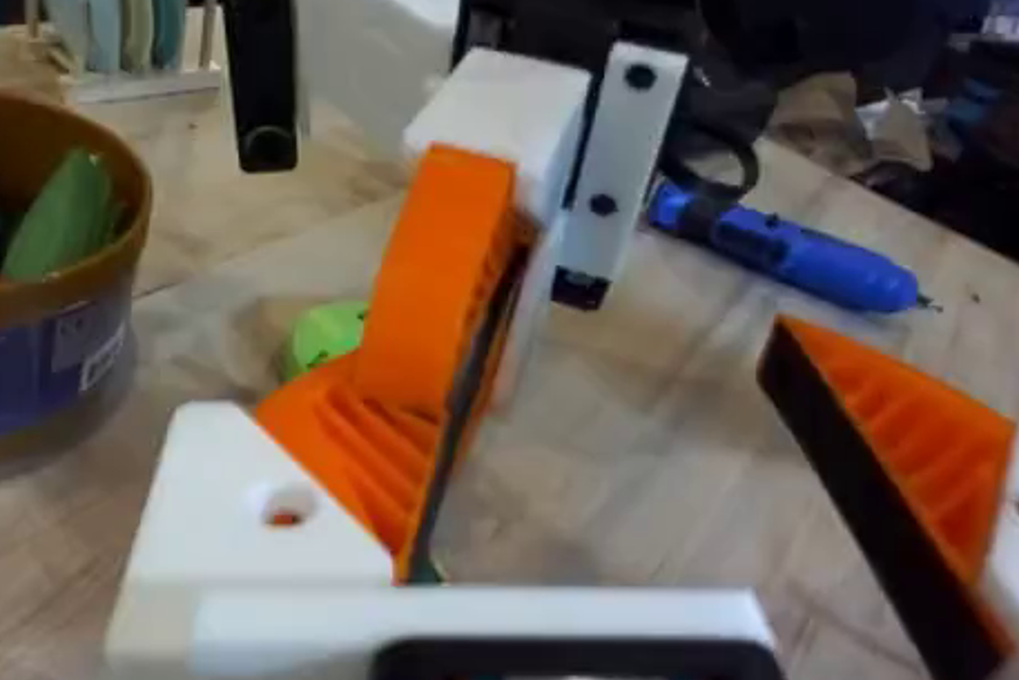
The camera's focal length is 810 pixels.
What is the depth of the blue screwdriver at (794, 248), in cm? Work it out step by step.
Real span ≈ 4.2 cm
Opposite edges: (783, 280), (802, 227)
Apparent span = √((802 − 783)² + (280 − 227)²) = 56 px
Depth = focal length × real span ÷ apparent span = 810 × 4.2 ÷ 56 = 60.8 cm
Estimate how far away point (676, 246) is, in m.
0.65
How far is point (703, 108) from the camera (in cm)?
77.9
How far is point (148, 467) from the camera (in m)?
0.34
